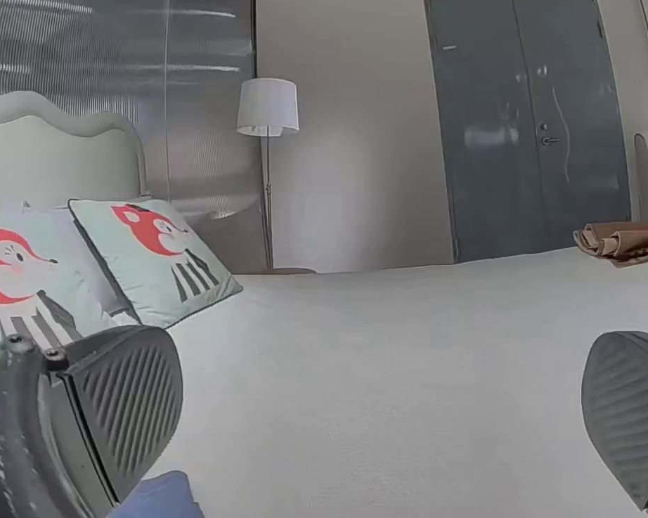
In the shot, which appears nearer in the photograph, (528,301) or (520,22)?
(528,301)

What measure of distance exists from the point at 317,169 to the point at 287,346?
2293mm

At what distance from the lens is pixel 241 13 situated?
2600mm

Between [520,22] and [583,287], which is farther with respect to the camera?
[520,22]

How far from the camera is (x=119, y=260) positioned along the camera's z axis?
94.4 centimetres

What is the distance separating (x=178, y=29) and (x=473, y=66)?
205.6 cm

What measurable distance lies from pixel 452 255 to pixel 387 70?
4.801ft

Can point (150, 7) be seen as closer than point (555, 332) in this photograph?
No

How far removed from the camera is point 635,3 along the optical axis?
80.73 inches

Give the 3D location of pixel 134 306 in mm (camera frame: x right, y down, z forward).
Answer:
(-450, 133, 909)

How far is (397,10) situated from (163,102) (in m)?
1.917

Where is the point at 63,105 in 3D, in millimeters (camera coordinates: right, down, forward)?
(-950, -464, 1176)

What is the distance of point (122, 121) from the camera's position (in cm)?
144.9

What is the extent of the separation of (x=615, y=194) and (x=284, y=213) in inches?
101.13

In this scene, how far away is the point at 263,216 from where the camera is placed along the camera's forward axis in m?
2.944

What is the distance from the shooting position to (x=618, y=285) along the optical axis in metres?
0.744

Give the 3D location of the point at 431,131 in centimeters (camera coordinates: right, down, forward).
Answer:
(77.4, -90.7, 269.1)

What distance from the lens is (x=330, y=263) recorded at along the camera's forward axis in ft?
9.983

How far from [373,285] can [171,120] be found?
138.4 centimetres

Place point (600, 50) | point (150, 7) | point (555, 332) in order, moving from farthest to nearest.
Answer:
1. point (600, 50)
2. point (150, 7)
3. point (555, 332)

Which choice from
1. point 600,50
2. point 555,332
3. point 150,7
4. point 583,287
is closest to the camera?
point 555,332

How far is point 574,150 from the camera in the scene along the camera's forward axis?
248.5 centimetres

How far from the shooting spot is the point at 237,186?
8.508 feet
